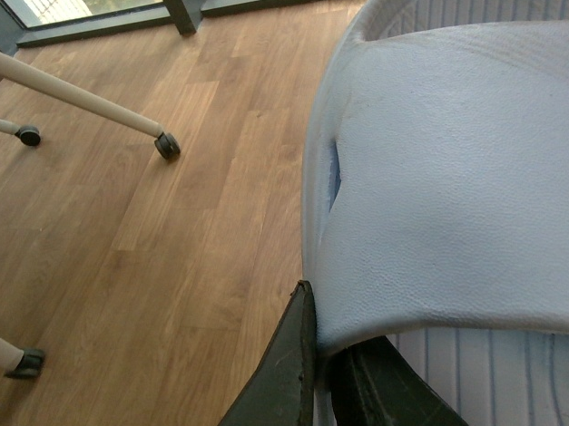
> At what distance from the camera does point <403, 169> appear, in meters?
Approx. 0.07 meters.
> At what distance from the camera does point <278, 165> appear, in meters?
Approx. 0.76 meters.
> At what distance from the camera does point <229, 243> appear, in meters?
Approx. 0.68 meters.
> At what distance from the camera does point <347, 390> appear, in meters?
Approx. 0.06 meters.
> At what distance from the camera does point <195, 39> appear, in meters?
Approx. 1.16 meters.
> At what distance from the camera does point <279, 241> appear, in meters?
Approx. 0.65 meters.
